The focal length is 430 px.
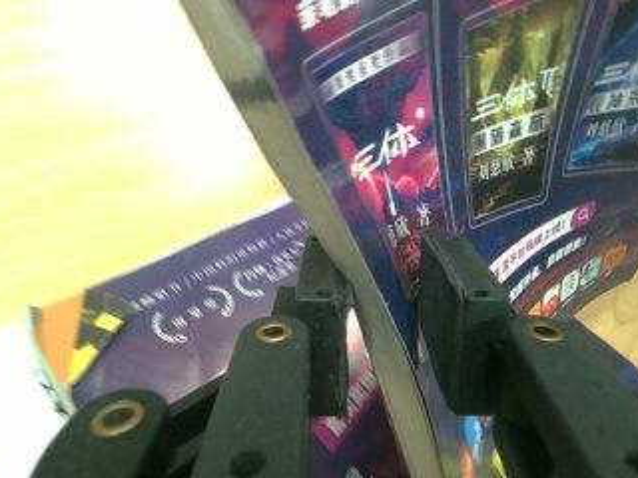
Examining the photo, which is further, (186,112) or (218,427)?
(186,112)

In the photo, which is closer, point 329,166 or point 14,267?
point 329,166

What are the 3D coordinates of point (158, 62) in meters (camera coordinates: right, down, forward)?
(-0.114, -0.126, 0.311)

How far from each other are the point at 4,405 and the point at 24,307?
52 mm

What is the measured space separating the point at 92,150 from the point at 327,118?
0.21 metres

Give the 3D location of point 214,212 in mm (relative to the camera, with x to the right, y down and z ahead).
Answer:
(-54, -14, 229)

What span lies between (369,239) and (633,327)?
222 mm

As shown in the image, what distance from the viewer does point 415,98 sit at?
0.288ft

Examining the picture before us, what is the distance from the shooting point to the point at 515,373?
0.213 ft

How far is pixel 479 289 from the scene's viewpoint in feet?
0.24

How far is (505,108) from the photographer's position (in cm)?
10.1

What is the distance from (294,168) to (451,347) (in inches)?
1.70

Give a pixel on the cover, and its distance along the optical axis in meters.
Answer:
(513, 128), 0.108 meters

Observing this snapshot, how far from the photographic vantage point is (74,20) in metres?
0.33

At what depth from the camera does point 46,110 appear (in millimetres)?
255

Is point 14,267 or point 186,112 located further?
point 186,112

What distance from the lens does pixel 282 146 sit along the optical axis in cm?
7.7

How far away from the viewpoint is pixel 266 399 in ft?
0.18
